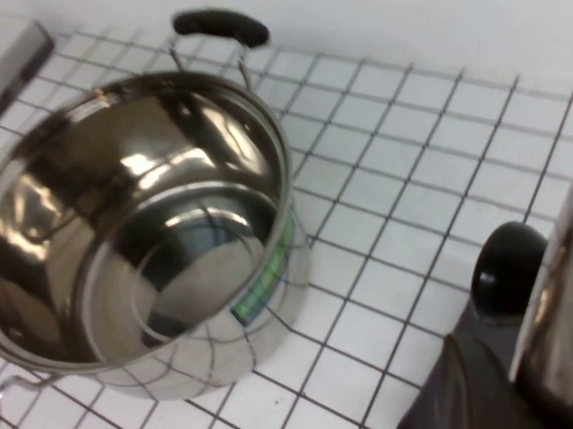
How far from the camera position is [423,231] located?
1.455ft

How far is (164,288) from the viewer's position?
1.535 ft

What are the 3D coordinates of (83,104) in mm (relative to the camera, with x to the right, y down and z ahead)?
(-160, -98, 436)

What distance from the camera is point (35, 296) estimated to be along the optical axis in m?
0.414

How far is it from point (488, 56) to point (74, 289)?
40.5 cm

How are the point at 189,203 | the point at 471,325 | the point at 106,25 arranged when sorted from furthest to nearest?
1. the point at 106,25
2. the point at 189,203
3. the point at 471,325

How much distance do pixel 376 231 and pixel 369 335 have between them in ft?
0.297

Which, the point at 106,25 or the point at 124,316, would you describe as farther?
the point at 106,25

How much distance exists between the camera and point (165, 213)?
0.489 m

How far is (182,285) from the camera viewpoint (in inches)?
18.33

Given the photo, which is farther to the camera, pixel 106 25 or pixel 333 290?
pixel 106 25

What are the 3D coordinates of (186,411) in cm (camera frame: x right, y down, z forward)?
(-7.4, 14.0, 41.2)

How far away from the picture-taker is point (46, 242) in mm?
436

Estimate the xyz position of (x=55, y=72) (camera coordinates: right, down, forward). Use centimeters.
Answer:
(-27.8, -18.6, 66.3)

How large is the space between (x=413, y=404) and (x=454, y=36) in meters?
0.313

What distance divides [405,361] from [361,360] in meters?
0.031

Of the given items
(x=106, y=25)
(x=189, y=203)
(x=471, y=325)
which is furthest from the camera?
(x=106, y=25)

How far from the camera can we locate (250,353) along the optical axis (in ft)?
1.231

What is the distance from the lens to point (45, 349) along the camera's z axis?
1.237 feet

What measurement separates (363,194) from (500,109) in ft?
0.477

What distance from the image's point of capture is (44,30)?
0.702 m

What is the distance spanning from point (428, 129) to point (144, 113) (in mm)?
250

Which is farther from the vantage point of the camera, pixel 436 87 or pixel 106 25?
pixel 106 25
